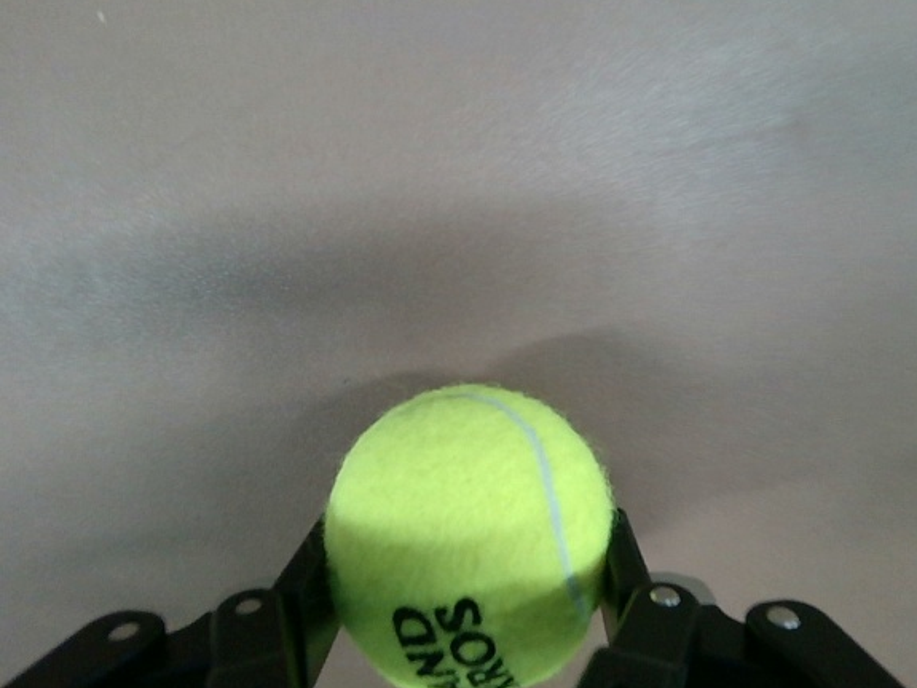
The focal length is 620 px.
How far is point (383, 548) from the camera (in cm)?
11.5
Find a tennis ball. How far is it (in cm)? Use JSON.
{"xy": [469, 513], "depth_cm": 11.3}
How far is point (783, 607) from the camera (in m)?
0.10
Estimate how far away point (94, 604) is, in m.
0.19
